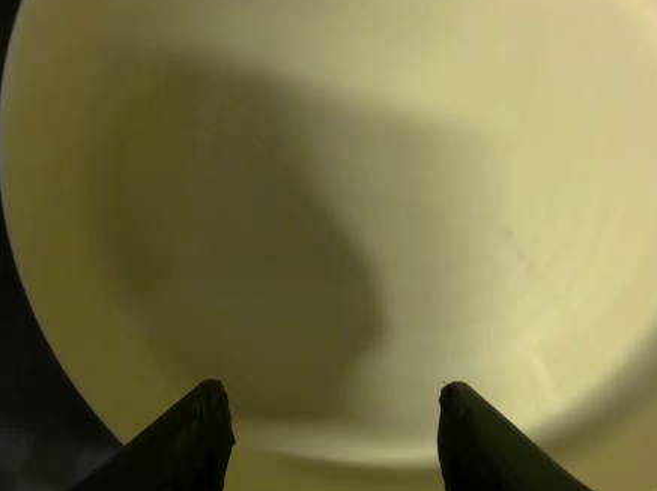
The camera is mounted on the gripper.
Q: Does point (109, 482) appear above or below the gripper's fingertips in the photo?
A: below
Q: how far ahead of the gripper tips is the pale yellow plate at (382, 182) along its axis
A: around 4.6 centimetres
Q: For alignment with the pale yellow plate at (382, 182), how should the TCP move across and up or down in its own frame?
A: right: 1.4 centimetres, up: 3.1 centimetres
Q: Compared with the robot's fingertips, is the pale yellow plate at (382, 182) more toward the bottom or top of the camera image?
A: top
